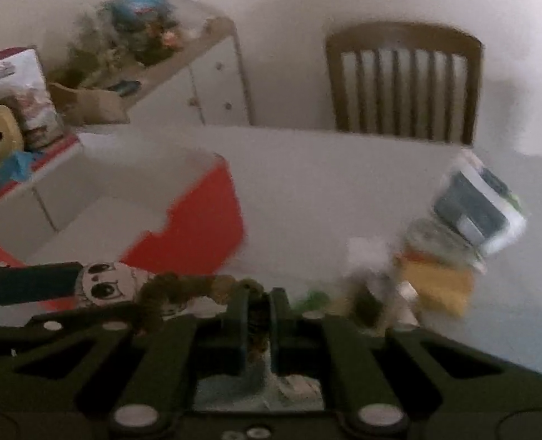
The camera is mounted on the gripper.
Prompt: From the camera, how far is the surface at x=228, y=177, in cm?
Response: 41.9 centimetres

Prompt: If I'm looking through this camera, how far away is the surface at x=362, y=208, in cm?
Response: 48.7 centimetres

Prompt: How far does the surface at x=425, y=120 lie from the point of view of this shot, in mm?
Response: 1145 millimetres

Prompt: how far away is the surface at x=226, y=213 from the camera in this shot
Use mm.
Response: 430 millimetres

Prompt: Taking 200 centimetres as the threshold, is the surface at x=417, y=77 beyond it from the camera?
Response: no

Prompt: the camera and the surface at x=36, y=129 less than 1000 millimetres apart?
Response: yes

